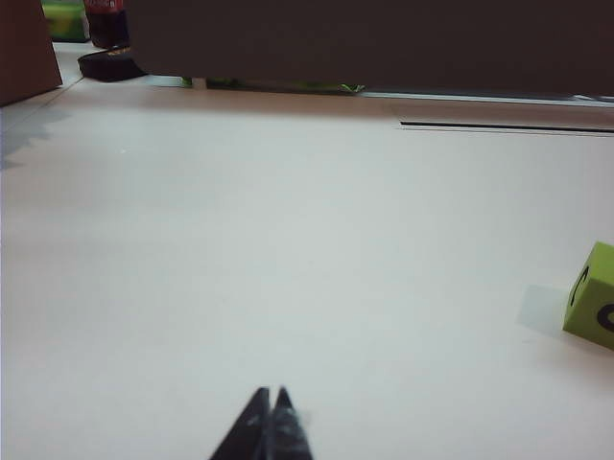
How far is the green block seen at <595, 295> from my fingertips in cm? Round it.
Answer: It's 27 cm.
